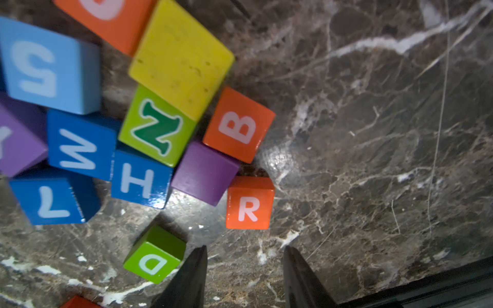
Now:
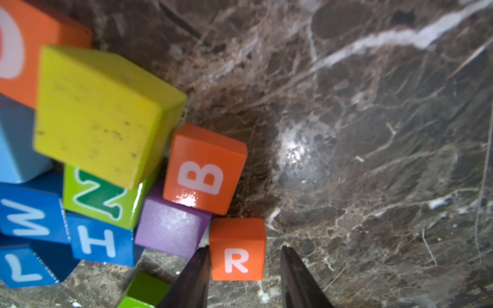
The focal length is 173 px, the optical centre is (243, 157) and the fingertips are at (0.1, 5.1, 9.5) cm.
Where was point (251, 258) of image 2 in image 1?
[261, 207]
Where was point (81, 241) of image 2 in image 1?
[122, 179]
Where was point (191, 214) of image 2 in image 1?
[224, 159]
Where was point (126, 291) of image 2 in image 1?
[138, 243]
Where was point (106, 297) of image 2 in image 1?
[115, 251]
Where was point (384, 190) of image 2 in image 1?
[367, 162]
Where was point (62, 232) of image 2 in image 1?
[106, 169]
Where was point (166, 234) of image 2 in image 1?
[199, 178]
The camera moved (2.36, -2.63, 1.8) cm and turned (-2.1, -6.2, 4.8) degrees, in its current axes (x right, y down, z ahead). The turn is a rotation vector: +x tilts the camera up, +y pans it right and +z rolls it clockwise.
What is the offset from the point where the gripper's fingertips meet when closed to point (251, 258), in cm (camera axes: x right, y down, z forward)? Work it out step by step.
Same point in image 1: (261, 207)
Lens distortion: small
Without the rotation = (261, 207) rotated by (2.1, 6.2, -4.8) degrees = (284, 199)
Parallax in y = 199 - 258 = -59 px
Pixels from centre = 199 - 157 = 42 px
Depth = (focal length * move down - pixels from centre * move ahead) / parallax = (173 * (-2.63) - 42 * 1.8) / (-59) = (-454.99 - 75.6) / (-59) = -530.59 / (-59) = 9.0 cm
Right of the camera: about 0.4 cm
Down from the camera: about 4.9 cm
Offset = (right, down, depth) - fingertips = (0.4, 4.9, 9.0) - (0.1, 5.1, 9.5) = (0.3, -0.2, -0.5) cm
Between the fingers? yes
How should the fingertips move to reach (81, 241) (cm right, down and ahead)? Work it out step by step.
Same point in image 1: (122, 179)
Lens distortion: small
Without the rotation = (122, 179) rotated by (2.1, 6.2, -4.8) degrees = (150, 180)
Parallax in x = 150 - 81 = 69 px
Pixels from centre = 150 - 243 = -93 px
Depth = (focal length * move right - pixels from centre * move ahead) / parallax = (173 * 2.36 - (-93) * 1.8) / 69 = (408.28 - (-167.4)) / 69 = 575.68 / 69 = 8.3 cm
Right of the camera: about -7.8 cm
Down from the camera: about 3.8 cm
Offset = (right, down, depth) - fingertips = (-7.8, 3.8, 8.3) - (0.1, 5.1, 9.5) = (-7.9, -1.3, -1.2) cm
Between the fingers? no
